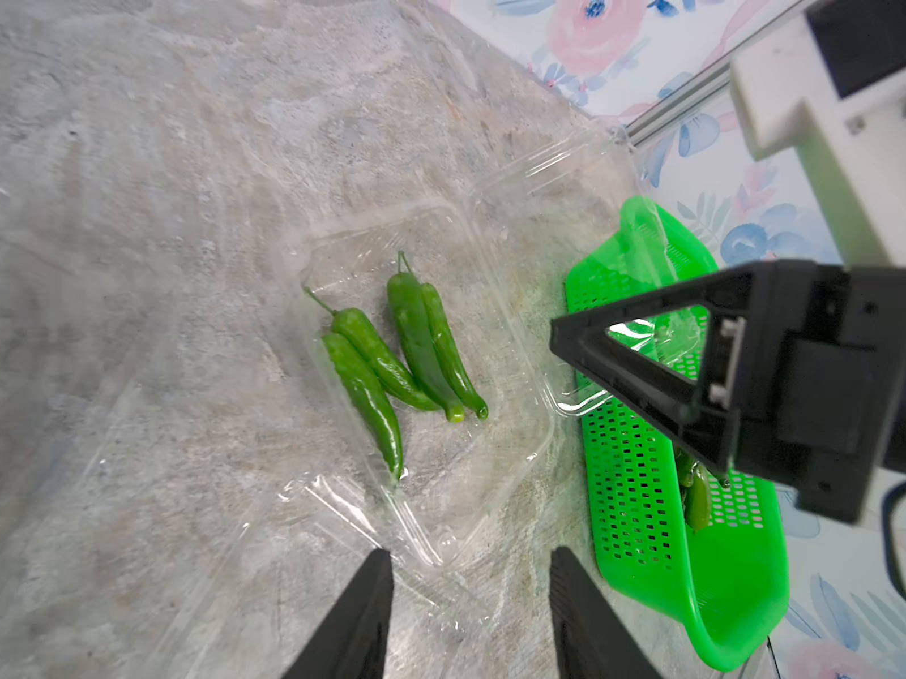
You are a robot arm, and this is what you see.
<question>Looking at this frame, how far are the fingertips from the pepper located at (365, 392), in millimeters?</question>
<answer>Approx. 134 millimeters</answer>
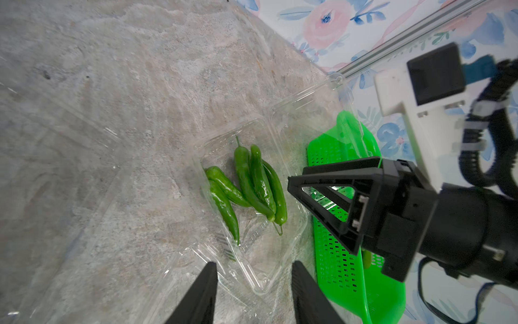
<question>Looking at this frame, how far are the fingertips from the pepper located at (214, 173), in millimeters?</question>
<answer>Approx. 139 millimeters</answer>
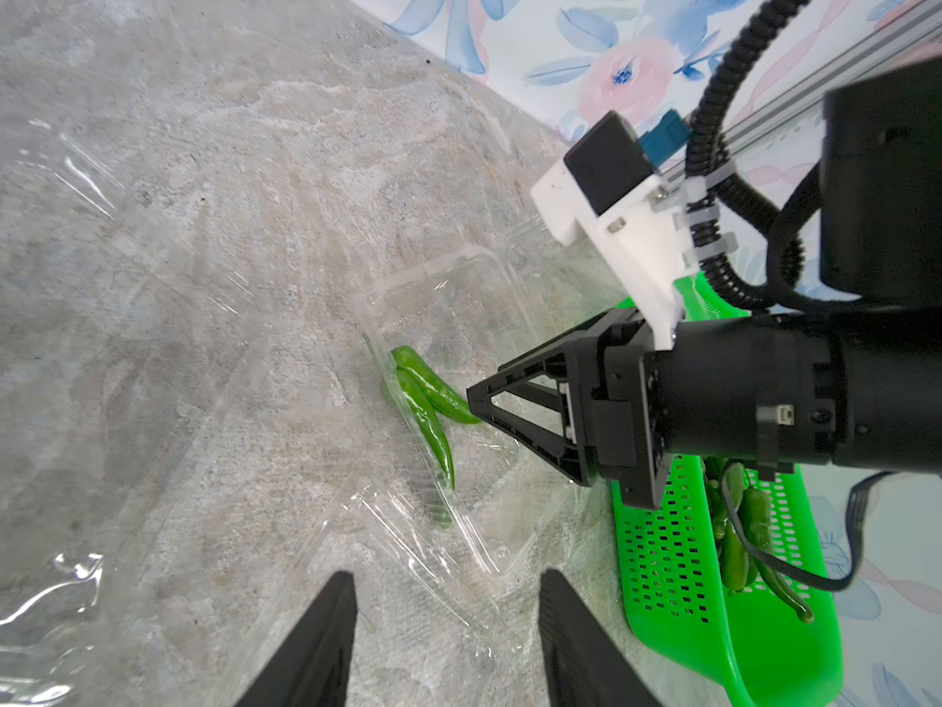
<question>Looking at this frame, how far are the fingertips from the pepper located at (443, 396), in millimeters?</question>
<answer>Approx. 174 millimeters</answer>
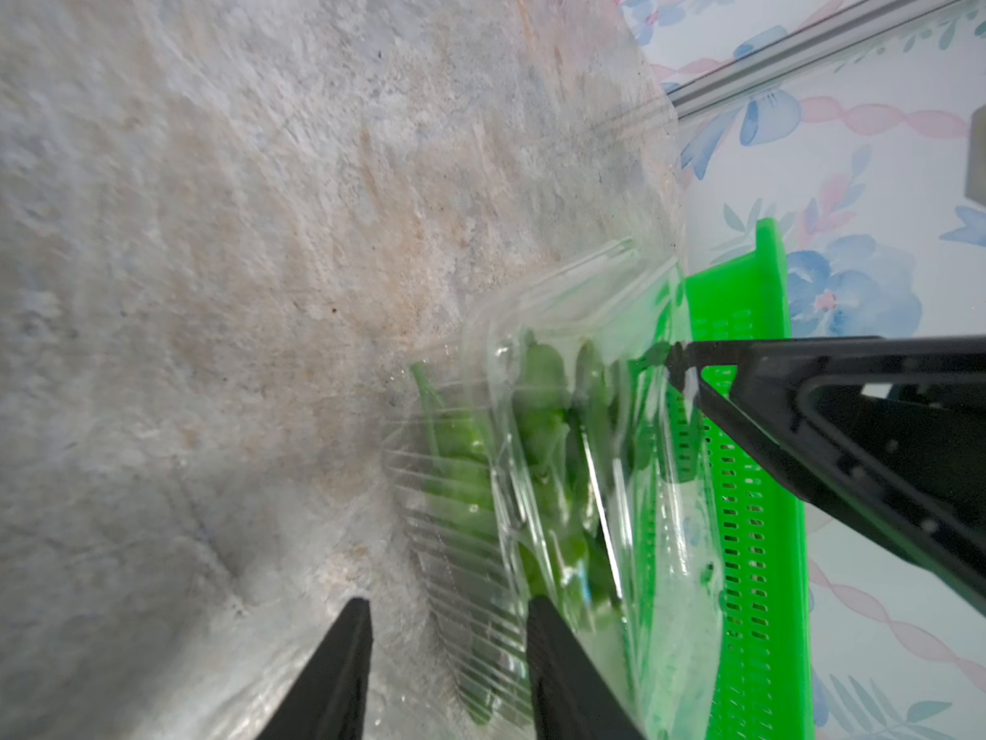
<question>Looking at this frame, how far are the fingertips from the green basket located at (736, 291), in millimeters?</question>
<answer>Approx. 264 millimeters</answer>
